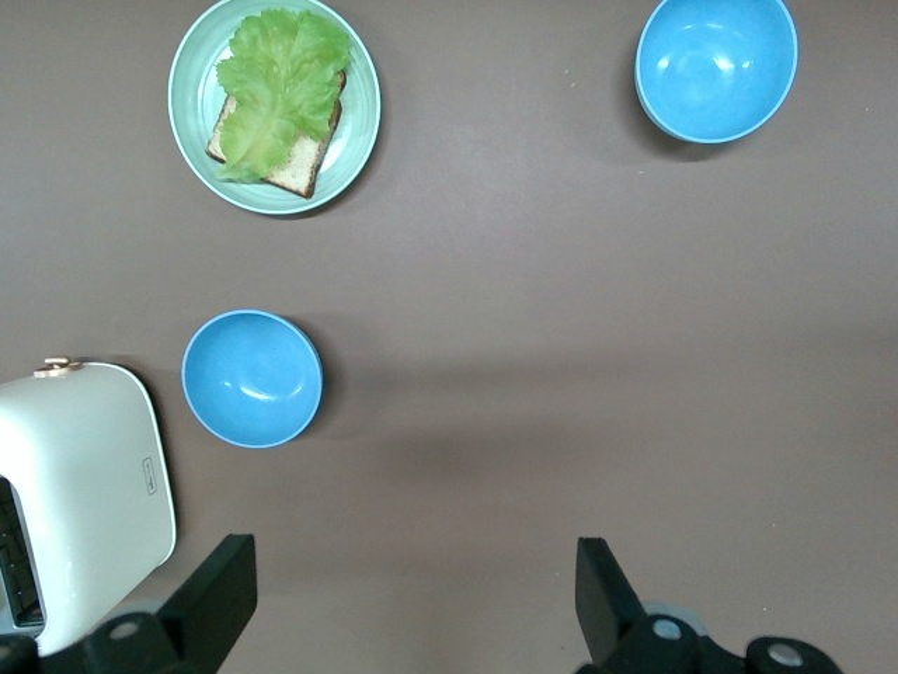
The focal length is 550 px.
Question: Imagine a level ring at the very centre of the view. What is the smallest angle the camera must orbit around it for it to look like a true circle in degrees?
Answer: Around 10 degrees.

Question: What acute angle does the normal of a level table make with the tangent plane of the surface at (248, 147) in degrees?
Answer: Around 68 degrees.

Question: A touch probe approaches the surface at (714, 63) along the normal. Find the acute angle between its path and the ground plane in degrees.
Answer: Around 85 degrees.

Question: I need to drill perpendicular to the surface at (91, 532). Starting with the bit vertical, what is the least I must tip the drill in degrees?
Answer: Around 88 degrees.

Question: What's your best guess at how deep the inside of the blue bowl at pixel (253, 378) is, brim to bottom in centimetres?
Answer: Around 4 centimetres.

